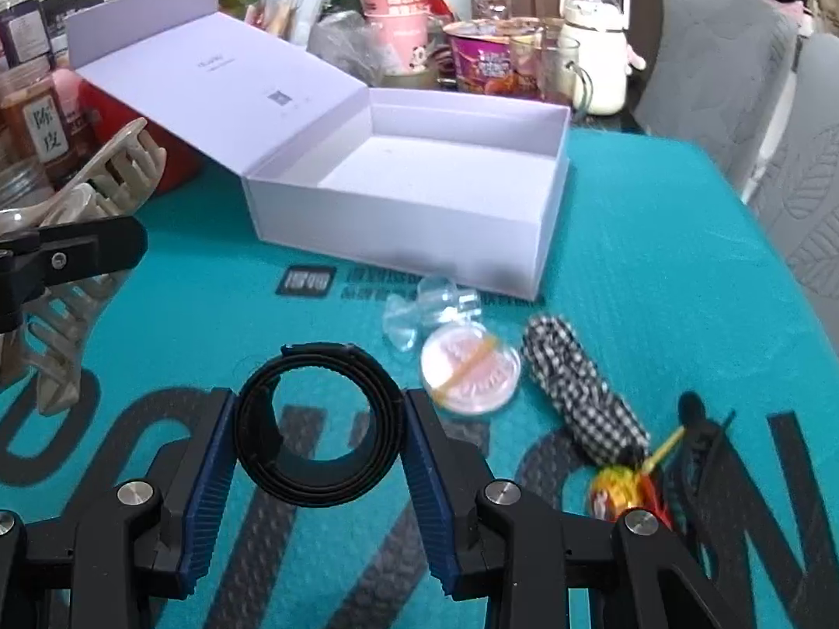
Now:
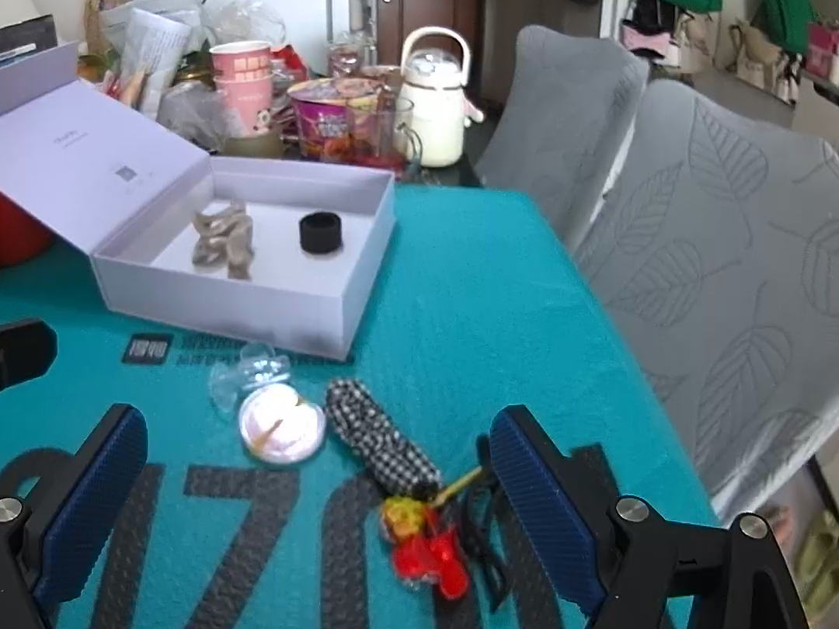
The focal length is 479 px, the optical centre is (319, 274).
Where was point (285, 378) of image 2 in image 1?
[474, 315]
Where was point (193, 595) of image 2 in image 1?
[351, 571]
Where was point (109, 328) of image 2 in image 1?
[262, 258]
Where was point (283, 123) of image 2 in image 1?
[438, 65]
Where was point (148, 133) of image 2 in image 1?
[301, 60]
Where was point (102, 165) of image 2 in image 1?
[253, 88]
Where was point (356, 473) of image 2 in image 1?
[553, 429]
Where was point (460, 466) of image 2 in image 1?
[662, 428]
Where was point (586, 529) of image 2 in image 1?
on the gripper
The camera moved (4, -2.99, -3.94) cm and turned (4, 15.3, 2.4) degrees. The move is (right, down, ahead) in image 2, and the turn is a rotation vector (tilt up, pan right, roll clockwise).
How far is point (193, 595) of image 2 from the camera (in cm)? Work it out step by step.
Same point in image 1: (351, 571)
Lens distortion: too large to triangulate
Depth ≈ 20.4 cm
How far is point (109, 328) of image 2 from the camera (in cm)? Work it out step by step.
Same point in image 1: (262, 258)
Lens distortion: too large to triangulate
Depth ≈ 38.5 cm
